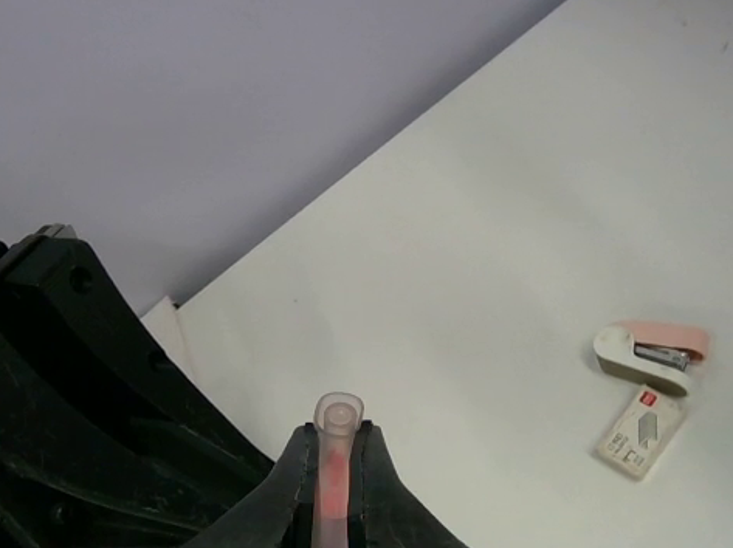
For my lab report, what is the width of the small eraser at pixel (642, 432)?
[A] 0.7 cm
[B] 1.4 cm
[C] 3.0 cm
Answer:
[C] 3.0 cm
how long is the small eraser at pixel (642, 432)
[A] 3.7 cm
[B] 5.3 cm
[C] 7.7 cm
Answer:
[B] 5.3 cm
